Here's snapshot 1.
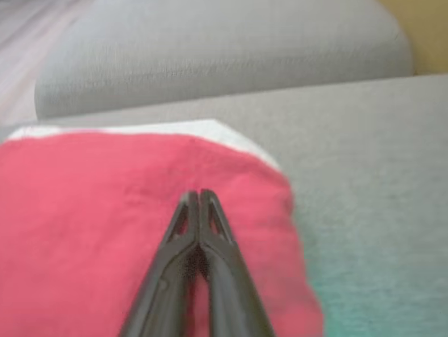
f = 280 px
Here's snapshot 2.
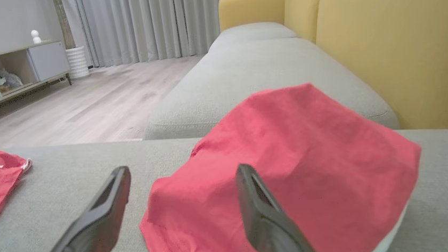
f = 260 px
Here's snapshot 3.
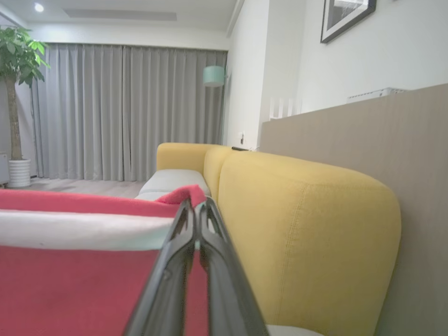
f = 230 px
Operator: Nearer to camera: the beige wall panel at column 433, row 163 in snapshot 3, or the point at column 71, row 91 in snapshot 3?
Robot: The beige wall panel at column 433, row 163 in snapshot 3.
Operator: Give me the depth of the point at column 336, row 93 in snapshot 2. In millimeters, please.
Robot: Roughly 623 mm.
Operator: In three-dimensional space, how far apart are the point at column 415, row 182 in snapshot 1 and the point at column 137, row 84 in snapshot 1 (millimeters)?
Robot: Roughly 327 mm.
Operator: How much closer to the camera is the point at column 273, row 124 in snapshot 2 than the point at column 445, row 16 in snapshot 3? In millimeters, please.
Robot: 606 mm.
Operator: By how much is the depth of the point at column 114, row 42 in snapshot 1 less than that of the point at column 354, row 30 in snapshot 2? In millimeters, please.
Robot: 558 mm.
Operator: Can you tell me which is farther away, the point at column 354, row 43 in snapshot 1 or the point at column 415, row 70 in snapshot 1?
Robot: The point at column 415, row 70 in snapshot 1.
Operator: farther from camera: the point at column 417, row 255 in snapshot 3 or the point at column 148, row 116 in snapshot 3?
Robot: The point at column 148, row 116 in snapshot 3.
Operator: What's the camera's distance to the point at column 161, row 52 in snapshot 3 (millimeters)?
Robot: Roughly 3388 mm.
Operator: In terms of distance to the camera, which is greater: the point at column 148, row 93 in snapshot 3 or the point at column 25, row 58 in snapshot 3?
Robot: The point at column 148, row 93 in snapshot 3.
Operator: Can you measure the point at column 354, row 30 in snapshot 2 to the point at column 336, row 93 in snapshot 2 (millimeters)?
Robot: Roughly 439 mm.
